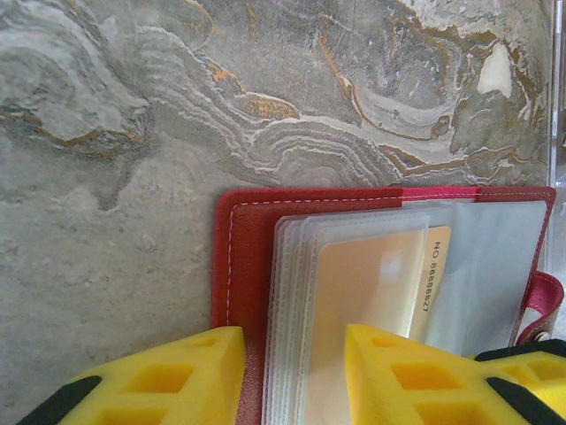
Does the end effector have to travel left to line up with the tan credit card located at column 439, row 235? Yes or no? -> no
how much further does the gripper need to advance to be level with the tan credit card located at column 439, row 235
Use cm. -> about 3.2 cm
